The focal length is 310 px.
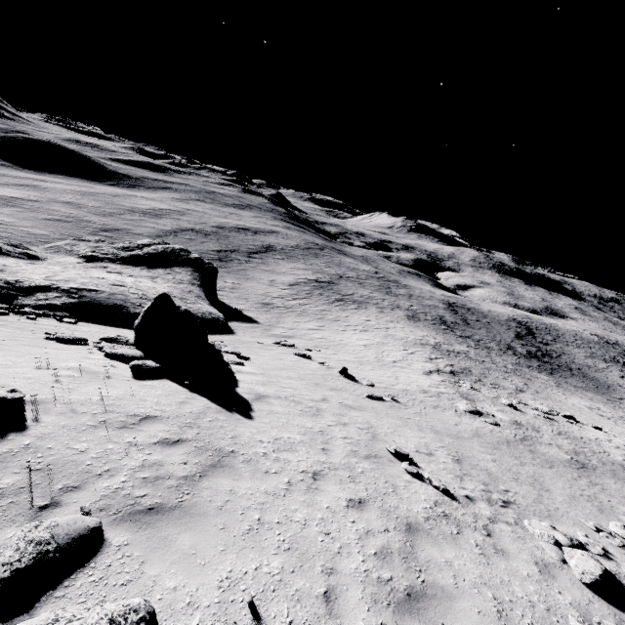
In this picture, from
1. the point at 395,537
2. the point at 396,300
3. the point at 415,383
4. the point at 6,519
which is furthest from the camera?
the point at 396,300

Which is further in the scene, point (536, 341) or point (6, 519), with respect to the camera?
point (536, 341)

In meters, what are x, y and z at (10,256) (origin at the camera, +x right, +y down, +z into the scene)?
(-27.10, -5.03, 28.02)

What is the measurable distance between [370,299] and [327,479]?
50.4 m

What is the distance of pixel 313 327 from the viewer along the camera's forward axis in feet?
115

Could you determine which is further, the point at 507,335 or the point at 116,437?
the point at 507,335

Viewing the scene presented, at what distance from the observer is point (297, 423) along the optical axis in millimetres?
9711

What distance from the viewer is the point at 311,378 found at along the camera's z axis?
16.4 meters

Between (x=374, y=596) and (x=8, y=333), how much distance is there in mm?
15348

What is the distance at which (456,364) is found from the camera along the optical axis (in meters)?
32.1

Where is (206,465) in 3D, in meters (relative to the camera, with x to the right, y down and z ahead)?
(-2.11, 3.05, 6.23)

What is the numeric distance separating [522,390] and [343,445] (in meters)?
28.8

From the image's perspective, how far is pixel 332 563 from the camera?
4832mm

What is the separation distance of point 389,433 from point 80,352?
1159 cm

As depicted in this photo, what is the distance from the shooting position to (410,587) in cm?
486

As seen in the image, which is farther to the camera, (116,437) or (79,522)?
(116,437)

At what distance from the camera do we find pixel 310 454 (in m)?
8.03

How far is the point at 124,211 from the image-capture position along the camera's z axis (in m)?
73.5

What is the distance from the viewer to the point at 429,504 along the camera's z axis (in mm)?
7488

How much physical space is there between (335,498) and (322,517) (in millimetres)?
763

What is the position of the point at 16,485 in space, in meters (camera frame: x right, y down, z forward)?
(-4.34, 2.54, 4.57)

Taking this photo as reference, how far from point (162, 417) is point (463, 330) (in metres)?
55.3

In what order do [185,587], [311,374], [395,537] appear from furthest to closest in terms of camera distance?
[311,374], [395,537], [185,587]
